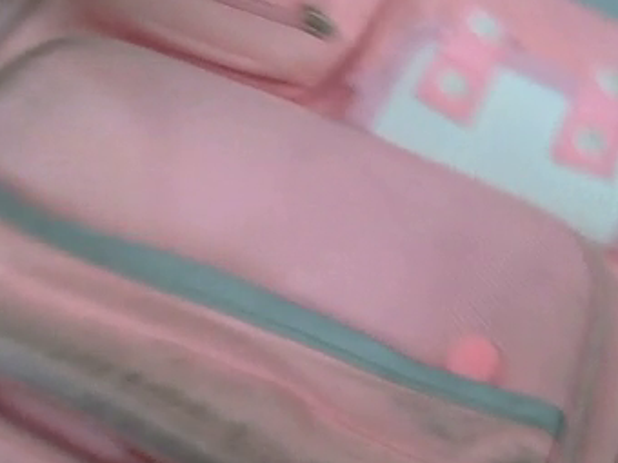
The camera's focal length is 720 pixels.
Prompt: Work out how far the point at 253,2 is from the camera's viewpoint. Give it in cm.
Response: 30.1

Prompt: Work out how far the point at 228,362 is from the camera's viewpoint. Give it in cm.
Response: 19.1

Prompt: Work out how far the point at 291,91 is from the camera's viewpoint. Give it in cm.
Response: 27.7

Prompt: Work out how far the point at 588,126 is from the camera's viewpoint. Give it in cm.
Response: 28.8

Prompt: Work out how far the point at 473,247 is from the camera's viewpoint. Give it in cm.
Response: 23.7

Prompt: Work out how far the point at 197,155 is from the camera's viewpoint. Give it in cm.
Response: 24.3

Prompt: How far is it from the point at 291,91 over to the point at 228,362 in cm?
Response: 12.4

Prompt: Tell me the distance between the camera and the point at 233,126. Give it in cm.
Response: 25.4

